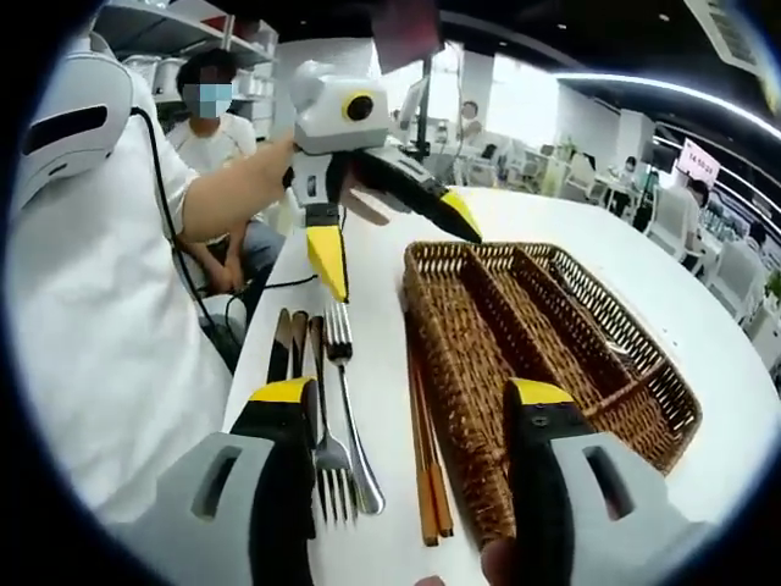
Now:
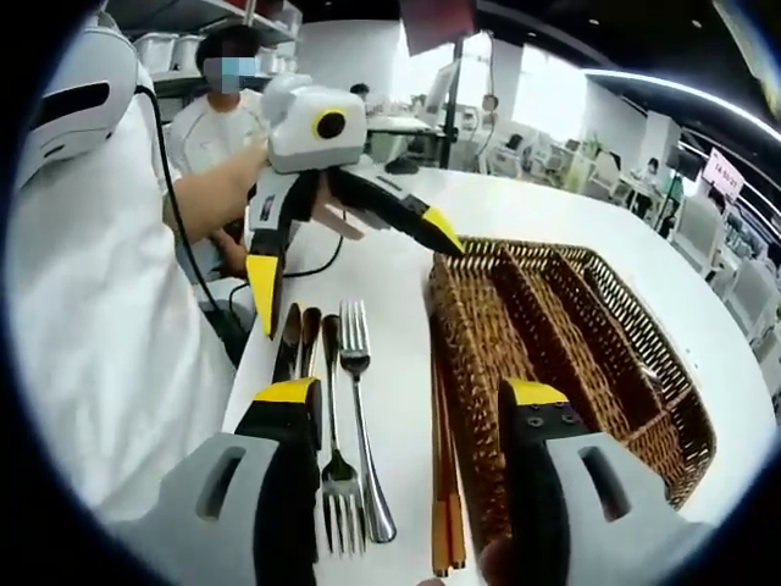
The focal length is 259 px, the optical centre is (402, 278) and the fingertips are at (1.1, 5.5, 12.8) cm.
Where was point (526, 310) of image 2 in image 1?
[492, 302]
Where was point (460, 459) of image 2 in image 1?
[437, 432]
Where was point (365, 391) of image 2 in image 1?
[350, 378]
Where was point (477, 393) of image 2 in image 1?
[447, 373]
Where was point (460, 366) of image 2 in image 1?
[431, 351]
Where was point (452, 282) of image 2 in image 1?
[420, 280]
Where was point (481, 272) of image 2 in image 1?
[451, 273]
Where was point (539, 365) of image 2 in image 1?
[507, 349]
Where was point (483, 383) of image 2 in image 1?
[450, 360]
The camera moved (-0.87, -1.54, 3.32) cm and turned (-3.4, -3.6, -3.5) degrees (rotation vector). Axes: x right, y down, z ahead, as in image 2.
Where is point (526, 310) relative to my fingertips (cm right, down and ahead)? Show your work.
Same point in image 1: (492, 302)
Lens distortion: too large to triangulate
Depth ≈ 23.2 cm
Right of the camera ≈ 12.2 cm
Down from the camera ≈ 3.1 cm
From the fingertips = (right, down, depth) − fingertips = (12.2, 3.1, 23.2) − (1.1, 5.5, 12.8) = (11.1, -2.4, 10.4) cm
Would closing now pinch that exact spot? no
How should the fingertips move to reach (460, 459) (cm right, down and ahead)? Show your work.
Same point in image 1: (437, 432)
Lens distortion: too large to triangulate
Depth ≈ 14.4 cm
Right of the camera ≈ 4.0 cm
Down from the camera ≈ 12.5 cm
From the fingertips = (right, down, depth) − fingertips = (4.0, 12.5, 14.4) − (1.1, 5.5, 12.8) = (2.9, 7.0, 1.6) cm
Would closing now pinch that exact spot? no
